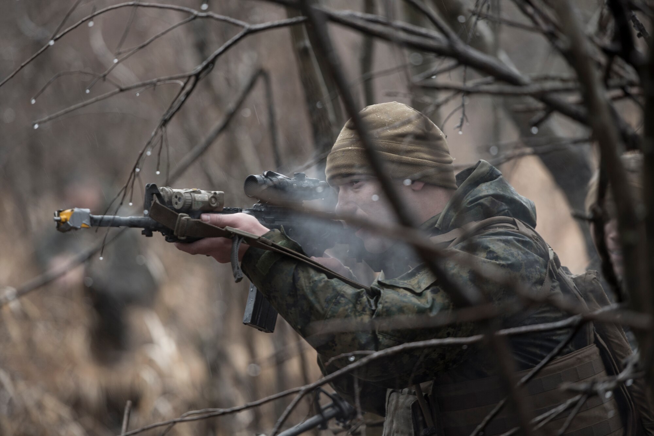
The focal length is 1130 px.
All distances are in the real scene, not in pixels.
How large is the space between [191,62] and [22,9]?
367cm

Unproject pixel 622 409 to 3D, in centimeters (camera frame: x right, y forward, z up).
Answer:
(91, 346, -59)

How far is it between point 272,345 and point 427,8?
27.3 ft

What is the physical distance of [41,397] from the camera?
11.2 m

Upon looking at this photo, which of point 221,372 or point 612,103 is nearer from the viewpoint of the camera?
point 612,103

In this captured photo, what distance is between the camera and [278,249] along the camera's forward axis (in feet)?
11.9

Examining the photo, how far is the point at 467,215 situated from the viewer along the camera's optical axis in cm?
375

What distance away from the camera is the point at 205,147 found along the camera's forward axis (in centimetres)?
630

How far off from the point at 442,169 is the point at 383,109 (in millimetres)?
996

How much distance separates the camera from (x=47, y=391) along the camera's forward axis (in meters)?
11.5

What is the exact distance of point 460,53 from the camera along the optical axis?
2865 mm

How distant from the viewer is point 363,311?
11.0ft

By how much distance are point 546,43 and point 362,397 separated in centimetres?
1260

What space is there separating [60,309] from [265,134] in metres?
3.15

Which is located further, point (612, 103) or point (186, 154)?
point (186, 154)

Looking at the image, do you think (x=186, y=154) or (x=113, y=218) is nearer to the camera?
(x=113, y=218)

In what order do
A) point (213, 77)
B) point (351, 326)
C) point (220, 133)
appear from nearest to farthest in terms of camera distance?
point (351, 326) < point (220, 133) < point (213, 77)

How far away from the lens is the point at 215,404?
11484 mm

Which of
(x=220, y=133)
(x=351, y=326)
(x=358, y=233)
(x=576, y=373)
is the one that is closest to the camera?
(x=351, y=326)

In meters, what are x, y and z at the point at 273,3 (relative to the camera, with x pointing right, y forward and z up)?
(-0.10, 2.04, 0.39)

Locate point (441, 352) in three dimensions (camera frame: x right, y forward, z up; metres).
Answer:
(0.33, 3.29, -0.39)

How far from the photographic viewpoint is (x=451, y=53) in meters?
2.89

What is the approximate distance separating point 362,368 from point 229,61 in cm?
754
